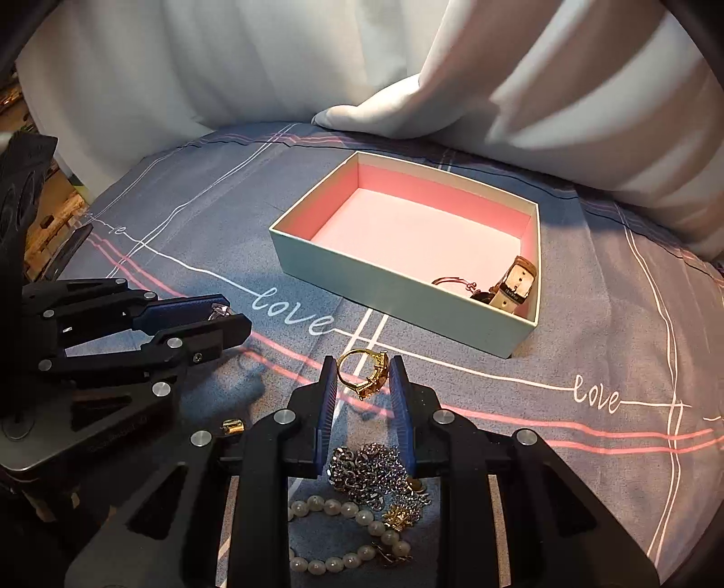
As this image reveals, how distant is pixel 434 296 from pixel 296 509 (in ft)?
0.493

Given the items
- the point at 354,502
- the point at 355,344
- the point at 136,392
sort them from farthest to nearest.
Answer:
1. the point at 355,344
2. the point at 354,502
3. the point at 136,392

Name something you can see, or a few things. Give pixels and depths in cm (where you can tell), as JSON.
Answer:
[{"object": "pearl bracelet", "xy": [349, 529]}, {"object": "gold ring", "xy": [364, 373]}, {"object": "silver chain", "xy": [369, 471]}, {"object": "hoop", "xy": [453, 282]}, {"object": "watch", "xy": [514, 283], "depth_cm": 15.3}]

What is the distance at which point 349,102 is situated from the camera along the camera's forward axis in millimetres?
401

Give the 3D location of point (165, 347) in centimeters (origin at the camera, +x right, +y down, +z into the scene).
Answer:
(-8.0, 2.2, 9.2)

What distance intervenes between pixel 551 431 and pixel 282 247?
23.5 centimetres

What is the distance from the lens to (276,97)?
0.417 metres

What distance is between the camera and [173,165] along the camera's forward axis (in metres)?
0.436

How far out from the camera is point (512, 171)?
12.94 inches

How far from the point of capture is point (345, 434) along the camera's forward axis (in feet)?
0.498

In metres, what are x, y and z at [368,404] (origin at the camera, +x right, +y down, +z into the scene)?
(0.005, 0.069, 0.164)

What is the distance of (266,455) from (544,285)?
25.2cm

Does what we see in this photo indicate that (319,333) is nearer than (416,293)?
No

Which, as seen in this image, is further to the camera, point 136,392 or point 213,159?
point 213,159

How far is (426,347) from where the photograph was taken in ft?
0.620

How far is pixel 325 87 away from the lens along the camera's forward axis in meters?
0.378

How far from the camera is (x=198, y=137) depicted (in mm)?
534
